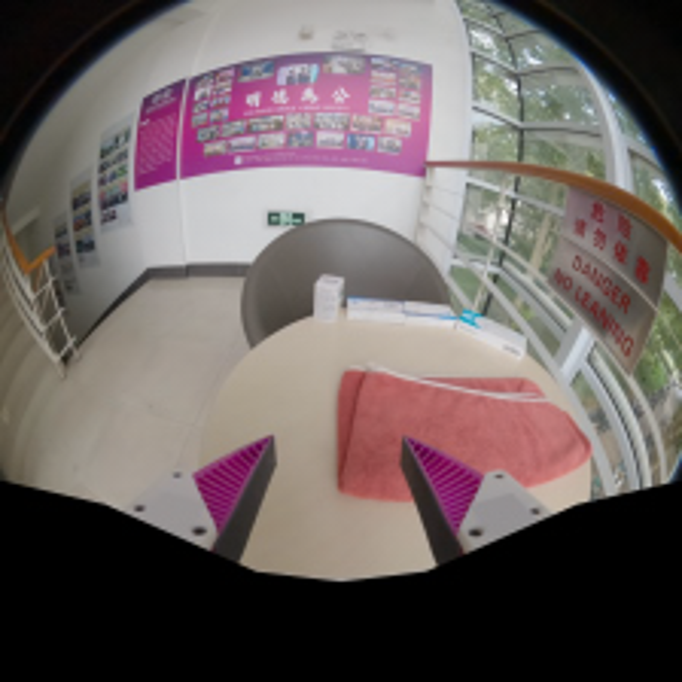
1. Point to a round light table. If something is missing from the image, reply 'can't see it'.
(260, 397)
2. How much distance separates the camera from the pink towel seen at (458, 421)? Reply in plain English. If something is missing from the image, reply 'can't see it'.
The range from the camera to the pink towel seen at (458, 421) is 1.0 feet.
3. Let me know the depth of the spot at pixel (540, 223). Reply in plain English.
The z-distance from the camera to the spot at pixel (540, 223) is 5.2 feet.
